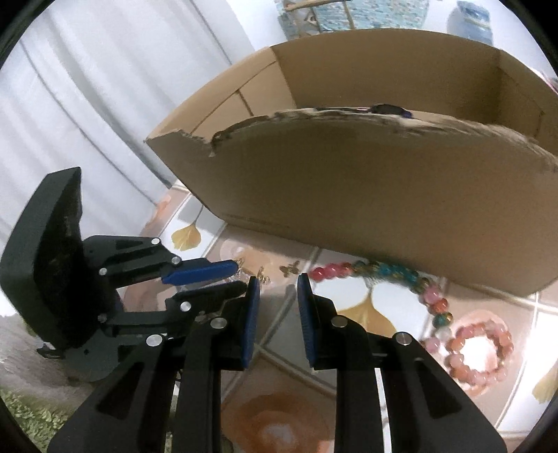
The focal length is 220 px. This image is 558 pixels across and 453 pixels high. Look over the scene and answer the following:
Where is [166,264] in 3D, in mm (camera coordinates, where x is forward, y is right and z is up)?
(129, -74, -20)

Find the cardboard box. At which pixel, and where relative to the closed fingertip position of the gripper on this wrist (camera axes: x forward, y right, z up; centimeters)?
(349, 195), offset (-3.7, 3.1, 5.4)

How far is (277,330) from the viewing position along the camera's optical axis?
139 mm

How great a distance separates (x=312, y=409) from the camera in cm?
10.0

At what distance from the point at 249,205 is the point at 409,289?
4.86 inches

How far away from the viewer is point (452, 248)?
3.37 inches

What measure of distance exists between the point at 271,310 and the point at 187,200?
7.76 inches

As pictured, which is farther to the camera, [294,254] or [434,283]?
[294,254]

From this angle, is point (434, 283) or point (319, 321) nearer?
point (319, 321)

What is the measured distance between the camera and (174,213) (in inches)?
10.54

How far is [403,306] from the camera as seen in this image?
0.116 meters

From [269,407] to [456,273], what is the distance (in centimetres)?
14.8

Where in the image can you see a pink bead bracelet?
(481, 355)

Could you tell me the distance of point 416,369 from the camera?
0.053m

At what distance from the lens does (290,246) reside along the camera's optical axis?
0.174 m

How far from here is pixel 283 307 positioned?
0.147 meters

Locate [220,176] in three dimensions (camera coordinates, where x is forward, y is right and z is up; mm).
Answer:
(126, -35, 35)

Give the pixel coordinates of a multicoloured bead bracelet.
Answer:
(370,272)

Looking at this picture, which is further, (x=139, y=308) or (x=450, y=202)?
(x=139, y=308)

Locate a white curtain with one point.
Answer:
(87, 105)

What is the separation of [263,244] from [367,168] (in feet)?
0.410
